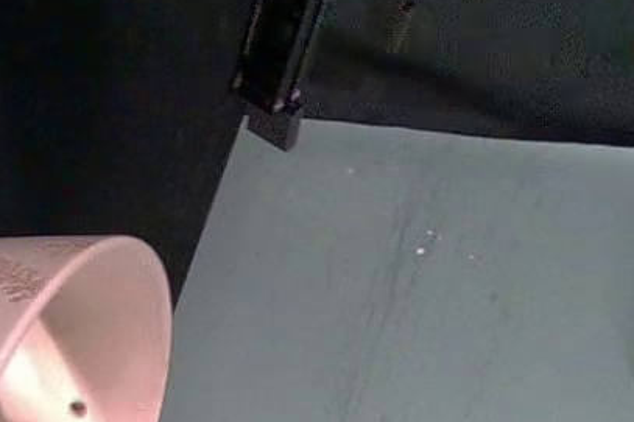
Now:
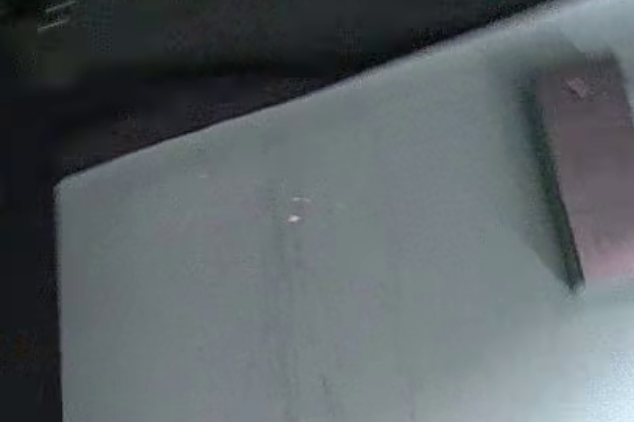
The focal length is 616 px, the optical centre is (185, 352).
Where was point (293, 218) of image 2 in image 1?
[419, 250]
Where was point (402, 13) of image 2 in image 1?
[625, 99]
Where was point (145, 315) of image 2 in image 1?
[236, 280]
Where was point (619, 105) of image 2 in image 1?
out of view
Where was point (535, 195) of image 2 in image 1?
out of view
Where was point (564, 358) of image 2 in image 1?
out of view
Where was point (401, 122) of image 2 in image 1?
[564, 203]
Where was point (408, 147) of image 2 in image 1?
[560, 231]
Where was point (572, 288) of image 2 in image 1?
out of view
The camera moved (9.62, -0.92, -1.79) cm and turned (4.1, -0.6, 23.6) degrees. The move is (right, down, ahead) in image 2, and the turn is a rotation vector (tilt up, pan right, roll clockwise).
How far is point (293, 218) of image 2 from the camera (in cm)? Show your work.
Same point in image 1: (419, 250)
Lens distortion: small
With the camera's turn undone = (419, 250) rotated by (-4.1, 0.6, -23.6) degrees = (372, 208)
Parallax in x = 372 − 293 = 79 px
Pixels from centre = 372 − 185 = 187 px
Depth = (focal length × move right − pixels from centre × move ahead) ÷ parallax = (616 × 9.62 − 187 × (-1.79)) ÷ 79 = (5925.92 − (-334.73)) ÷ 79 = 6260.65 ÷ 79 = 79.2 cm
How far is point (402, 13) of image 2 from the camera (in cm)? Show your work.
Same point in image 1: (625, 99)
Lens distortion: small
With the camera's turn undone = (625, 99) rotated by (-4.1, 0.6, -23.6) degrees = (493, -3)
Parallax in x = 493 − 402 = 91 px
Pixels from centre = 493 − 185 = 308 px
Depth = (focal length × move right − pixels from centre × move ahead) ÷ parallax = (616 × 9.62 − 308 × (-1.79)) ÷ 91 = (5925.92 − (-551.32)) ÷ 91 = 6477.24 ÷ 91 = 71.2 cm
